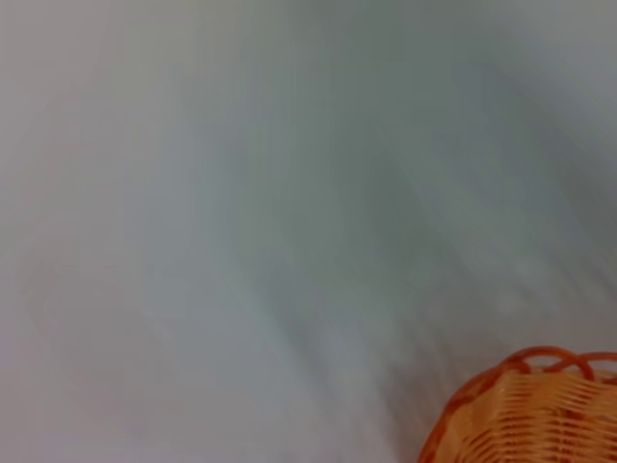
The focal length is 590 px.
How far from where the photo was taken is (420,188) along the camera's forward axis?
0.29 metres

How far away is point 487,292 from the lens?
0.917 ft

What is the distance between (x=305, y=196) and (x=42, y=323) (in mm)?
128

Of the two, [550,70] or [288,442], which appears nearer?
[288,442]

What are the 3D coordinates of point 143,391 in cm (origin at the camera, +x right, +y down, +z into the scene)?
(-6.7, 6.6, 24.9)

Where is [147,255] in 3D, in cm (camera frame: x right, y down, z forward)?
(-6.9, 0.9, 26.4)

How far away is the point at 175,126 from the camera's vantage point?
0.919 feet

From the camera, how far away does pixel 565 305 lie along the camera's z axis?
0.28 metres

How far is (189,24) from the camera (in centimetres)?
29.4

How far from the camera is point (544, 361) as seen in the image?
0.902 feet

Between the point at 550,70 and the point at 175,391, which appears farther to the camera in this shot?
the point at 550,70

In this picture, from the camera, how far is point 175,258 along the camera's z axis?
0.27 meters

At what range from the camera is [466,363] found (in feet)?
0.89

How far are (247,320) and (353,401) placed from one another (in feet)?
0.19

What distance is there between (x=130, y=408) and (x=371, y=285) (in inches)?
4.64

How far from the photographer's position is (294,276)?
0.27 metres

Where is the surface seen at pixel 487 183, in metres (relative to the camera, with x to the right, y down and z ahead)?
(0.092, -0.025, 0.294)

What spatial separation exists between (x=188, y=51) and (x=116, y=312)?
0.13m

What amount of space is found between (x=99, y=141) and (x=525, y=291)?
8.38 inches

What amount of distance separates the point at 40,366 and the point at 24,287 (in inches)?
1.34
